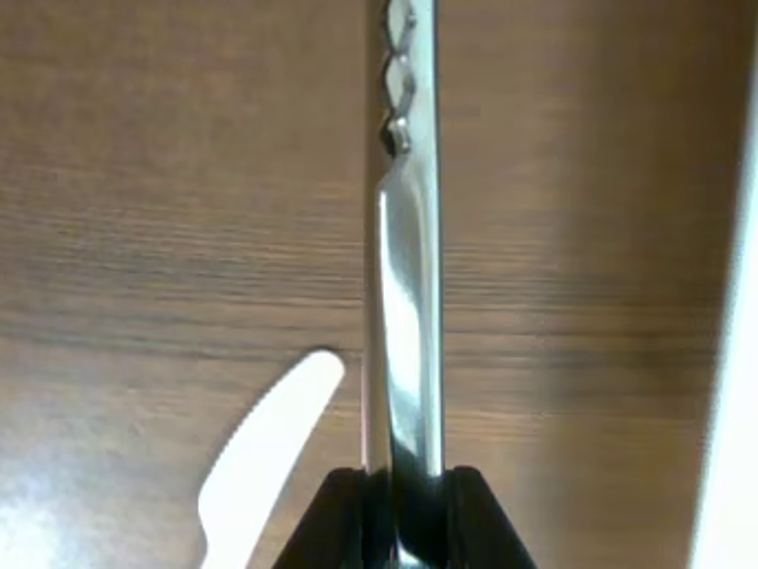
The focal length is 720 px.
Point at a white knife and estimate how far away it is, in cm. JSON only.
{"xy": [245, 481], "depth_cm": 24.5}
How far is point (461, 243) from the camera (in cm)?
22.7
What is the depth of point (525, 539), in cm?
25.0
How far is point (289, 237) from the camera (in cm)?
22.6
